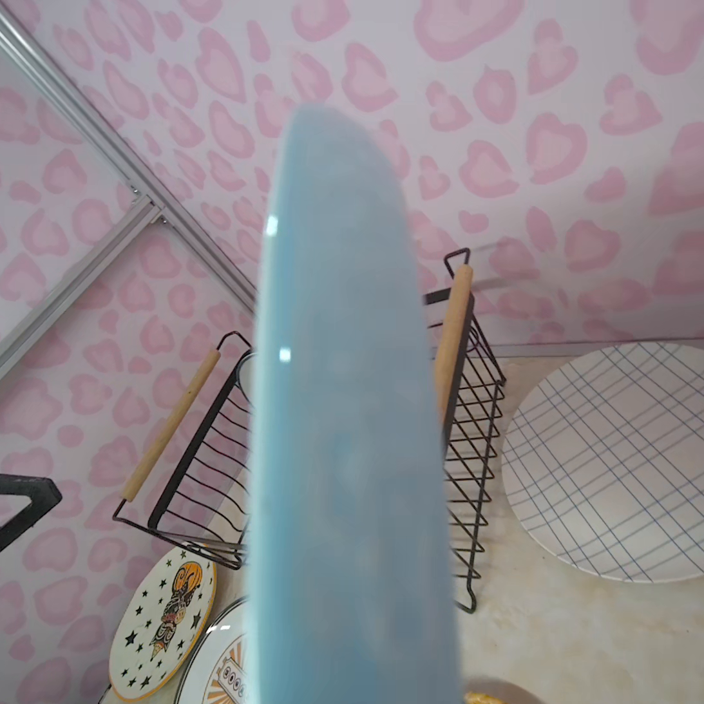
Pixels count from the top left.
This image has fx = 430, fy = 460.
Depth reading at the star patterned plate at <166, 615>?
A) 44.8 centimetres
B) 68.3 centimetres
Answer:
B)
